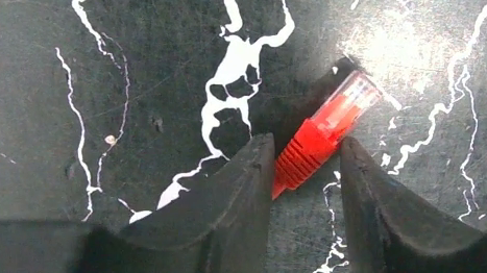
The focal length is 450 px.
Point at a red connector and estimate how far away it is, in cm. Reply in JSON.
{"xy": [326, 129], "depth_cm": 14.1}
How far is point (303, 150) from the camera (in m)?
0.144
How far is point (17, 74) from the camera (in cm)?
13.2
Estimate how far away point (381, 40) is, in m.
0.142
